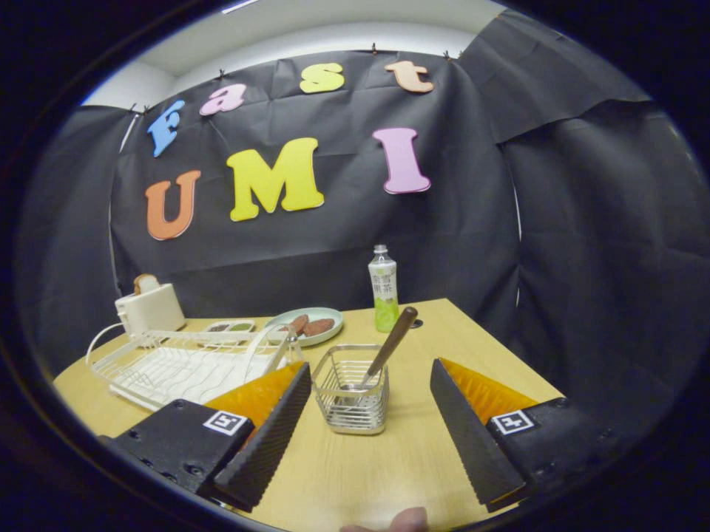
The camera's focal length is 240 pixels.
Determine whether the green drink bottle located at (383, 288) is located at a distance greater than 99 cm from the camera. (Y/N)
N
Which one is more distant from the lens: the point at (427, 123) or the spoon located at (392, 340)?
the point at (427, 123)
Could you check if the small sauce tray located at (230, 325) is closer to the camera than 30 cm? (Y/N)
N
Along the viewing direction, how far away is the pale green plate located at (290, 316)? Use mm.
650 mm
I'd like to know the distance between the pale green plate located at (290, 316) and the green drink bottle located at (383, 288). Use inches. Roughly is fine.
12 in
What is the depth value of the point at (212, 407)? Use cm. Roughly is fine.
8 cm
